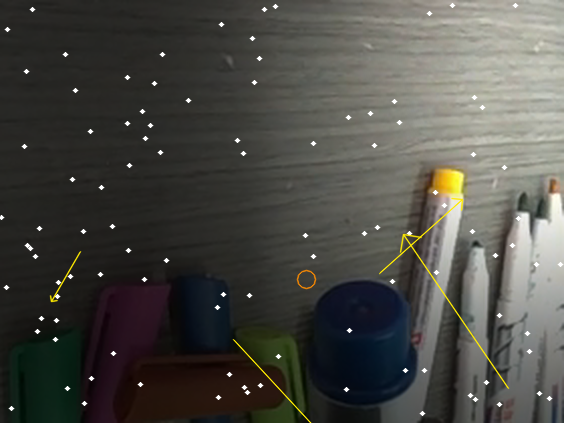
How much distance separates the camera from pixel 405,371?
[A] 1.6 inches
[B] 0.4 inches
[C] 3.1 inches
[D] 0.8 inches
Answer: [C]
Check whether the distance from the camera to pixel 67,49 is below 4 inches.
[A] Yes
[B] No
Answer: [B]
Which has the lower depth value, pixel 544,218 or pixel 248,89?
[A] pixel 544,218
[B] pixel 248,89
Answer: [B]
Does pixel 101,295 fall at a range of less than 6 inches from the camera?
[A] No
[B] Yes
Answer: [A]
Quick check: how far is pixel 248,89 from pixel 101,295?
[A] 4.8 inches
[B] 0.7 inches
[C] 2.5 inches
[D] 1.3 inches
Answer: [C]
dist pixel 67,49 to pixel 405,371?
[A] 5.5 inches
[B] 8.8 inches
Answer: [A]
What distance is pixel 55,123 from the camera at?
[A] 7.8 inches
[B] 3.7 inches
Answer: [A]
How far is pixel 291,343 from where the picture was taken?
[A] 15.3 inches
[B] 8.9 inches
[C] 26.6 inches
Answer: [B]
